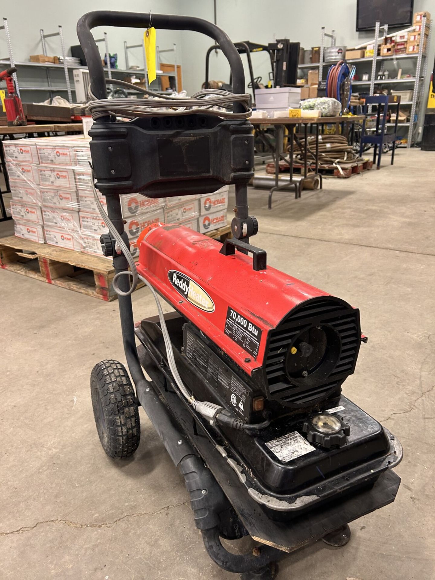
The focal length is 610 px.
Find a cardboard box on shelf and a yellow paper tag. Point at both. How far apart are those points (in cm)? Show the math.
Cardboard box on shelf: at (277, 97), depth ≈ 475.8 cm
Yellow paper tag: at (150, 52), depth ≈ 162.3 cm
Difference across the image ≈ 109.1 cm
Depth difference = 475.8 - 162.3 = 313.5 cm
Total distance = √(difference across the image² + depth difference²) = √(109.1² + 313.5²) = 331.9 cm
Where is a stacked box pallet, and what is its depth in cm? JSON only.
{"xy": [75, 203], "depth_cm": 290.7}
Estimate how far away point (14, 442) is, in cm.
194.3
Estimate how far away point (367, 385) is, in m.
2.14
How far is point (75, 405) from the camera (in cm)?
209.2
